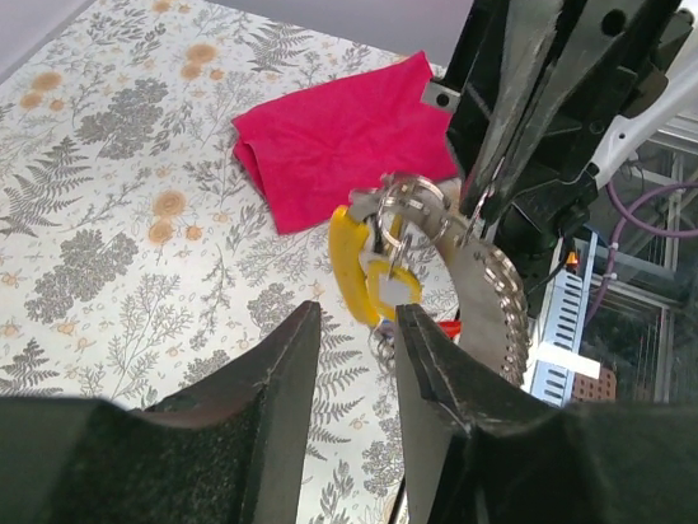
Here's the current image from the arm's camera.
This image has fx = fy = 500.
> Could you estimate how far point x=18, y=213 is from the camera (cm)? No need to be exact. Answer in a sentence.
The depth of point x=18, y=213 is 60 centimeters.
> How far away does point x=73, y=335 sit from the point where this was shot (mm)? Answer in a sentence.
From the lens, point x=73, y=335 is about 525 millimeters away.
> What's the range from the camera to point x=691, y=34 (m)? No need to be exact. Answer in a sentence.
Looking through the camera, point x=691, y=34 is about 0.31 meters away.
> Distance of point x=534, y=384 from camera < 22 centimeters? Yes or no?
No
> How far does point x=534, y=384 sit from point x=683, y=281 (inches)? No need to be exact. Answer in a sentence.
The 3D distance between point x=683, y=281 and point x=534, y=384 comes to 12 inches.
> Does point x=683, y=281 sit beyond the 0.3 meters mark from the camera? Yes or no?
Yes
